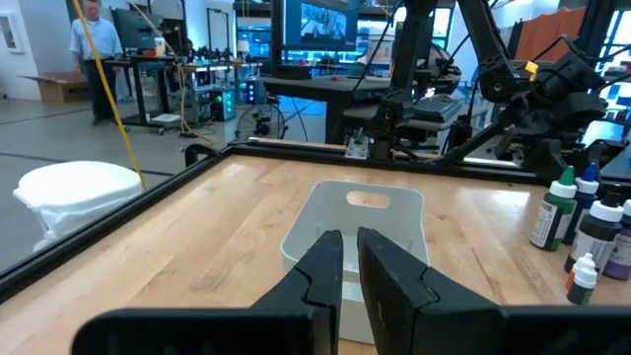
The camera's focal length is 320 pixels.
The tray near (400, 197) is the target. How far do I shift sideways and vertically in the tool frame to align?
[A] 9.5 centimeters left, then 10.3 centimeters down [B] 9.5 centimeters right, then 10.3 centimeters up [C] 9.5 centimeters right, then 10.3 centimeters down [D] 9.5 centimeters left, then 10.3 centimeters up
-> [C] 9.5 centimeters right, then 10.3 centimeters down
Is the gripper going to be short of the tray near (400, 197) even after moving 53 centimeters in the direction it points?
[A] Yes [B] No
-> [B] No
